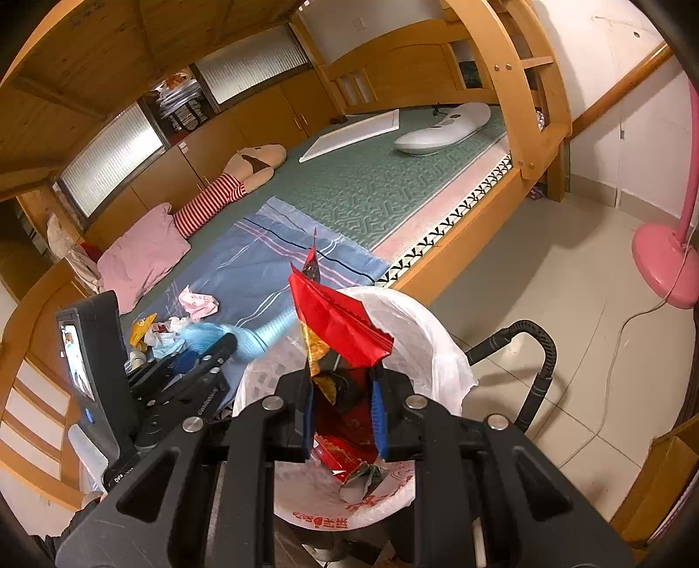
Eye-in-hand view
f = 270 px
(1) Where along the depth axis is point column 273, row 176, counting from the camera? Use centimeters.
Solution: 120.9 centimeters
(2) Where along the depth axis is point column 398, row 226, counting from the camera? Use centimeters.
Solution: 50.5 centimeters
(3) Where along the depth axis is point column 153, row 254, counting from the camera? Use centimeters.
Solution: 97.2 centimeters
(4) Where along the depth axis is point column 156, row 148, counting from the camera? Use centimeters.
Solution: 120.4 centimeters
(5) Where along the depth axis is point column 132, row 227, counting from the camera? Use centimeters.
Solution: 106.8 centimeters
